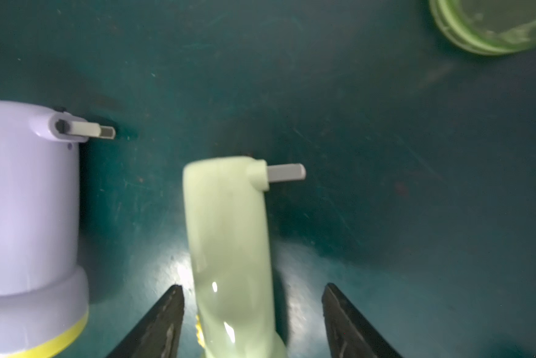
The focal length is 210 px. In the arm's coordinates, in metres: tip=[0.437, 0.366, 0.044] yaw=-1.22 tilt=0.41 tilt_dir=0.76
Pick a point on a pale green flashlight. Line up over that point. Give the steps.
Pale green flashlight: at (228, 254)
Going straight down, the gripper lands at: (247, 298)
Offset right in the picture ≈ -0.005 m
Offset up in the picture ≈ 0.025 m
Picture right, in the arm's axes = (cos(yaw), sin(yaw)) = (cos(-1.22), sin(-1.22)) = (0.344, -0.939)
Picture up, in the arm's axes = (-sin(yaw), cos(yaw)) = (0.939, 0.344)
Move = offset right * picture right + offset up * picture up = -0.005 * (0.344, -0.939) + 0.025 * (0.939, 0.344) = (0.022, 0.013) m
Target = tip + move = (0.437, 0.366) + (0.022, 0.013) = (0.459, 0.379) m
Distance to move = sqrt(0.022^2 + 0.013^2) = 0.026 m
Already lined up (within 0.02 m)? 0.026 >= 0.02, so no
